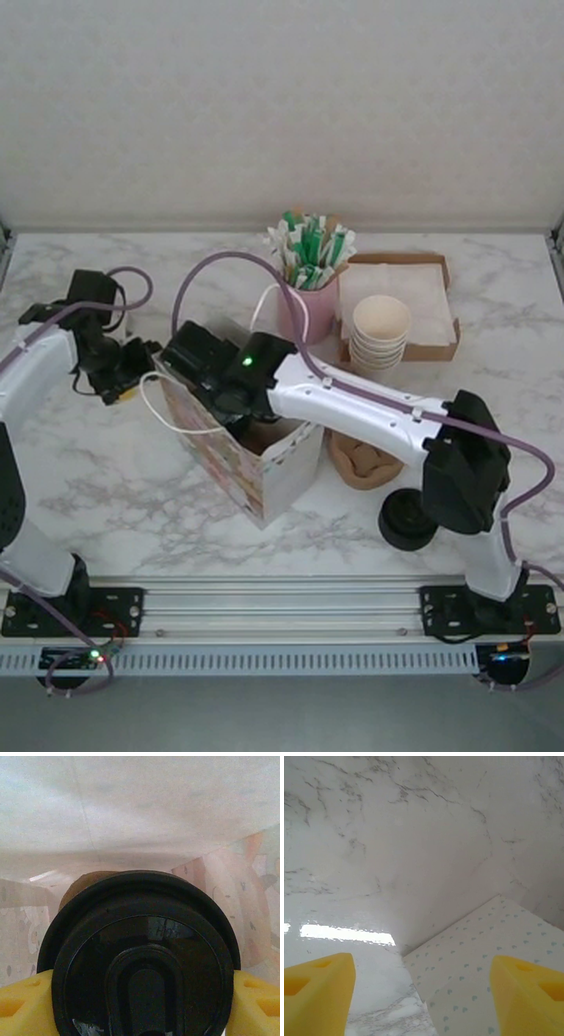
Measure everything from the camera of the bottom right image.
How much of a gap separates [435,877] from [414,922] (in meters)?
0.04

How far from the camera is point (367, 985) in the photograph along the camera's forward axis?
203 mm

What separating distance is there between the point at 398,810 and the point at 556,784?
0.14 m

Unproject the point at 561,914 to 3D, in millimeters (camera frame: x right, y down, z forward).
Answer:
(161, 21, 268)

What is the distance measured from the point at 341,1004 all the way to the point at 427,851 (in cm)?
12.4

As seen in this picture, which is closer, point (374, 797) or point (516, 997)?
point (516, 997)

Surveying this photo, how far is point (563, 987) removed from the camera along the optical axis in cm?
7.0

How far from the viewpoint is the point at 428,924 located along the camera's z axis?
202 mm

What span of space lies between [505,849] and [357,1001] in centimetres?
19.1

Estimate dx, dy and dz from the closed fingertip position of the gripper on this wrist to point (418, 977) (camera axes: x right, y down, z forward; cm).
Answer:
(-0.4, 3.6, 8.8)

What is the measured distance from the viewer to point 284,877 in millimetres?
146

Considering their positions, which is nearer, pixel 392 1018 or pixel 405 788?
pixel 405 788

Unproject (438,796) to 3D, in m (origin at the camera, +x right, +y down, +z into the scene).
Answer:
(0.010, -0.071, 0.163)

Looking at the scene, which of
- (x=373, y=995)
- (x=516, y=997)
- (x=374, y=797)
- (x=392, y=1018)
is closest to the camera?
(x=516, y=997)

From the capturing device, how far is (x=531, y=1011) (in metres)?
0.06

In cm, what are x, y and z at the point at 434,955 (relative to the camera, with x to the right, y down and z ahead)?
(0.9, 5.0, 19.2)

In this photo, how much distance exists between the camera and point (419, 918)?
0.20 m

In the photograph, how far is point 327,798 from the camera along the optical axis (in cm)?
13.8

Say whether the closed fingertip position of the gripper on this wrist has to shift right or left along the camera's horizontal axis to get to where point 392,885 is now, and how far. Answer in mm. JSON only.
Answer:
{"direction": "left", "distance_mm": 24}

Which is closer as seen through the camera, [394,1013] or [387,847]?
[387,847]

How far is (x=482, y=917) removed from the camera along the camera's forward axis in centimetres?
20.7

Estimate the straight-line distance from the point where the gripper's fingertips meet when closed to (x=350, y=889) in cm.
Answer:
9.4

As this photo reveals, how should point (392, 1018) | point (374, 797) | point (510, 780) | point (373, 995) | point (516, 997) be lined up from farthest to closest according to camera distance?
point (392, 1018)
point (373, 995)
point (510, 780)
point (374, 797)
point (516, 997)

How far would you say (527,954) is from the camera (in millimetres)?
159

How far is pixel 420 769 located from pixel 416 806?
0.92 inches

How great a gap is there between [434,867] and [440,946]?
0.225 ft

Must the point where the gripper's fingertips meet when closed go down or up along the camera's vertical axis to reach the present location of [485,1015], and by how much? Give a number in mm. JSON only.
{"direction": "down", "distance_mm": 44}
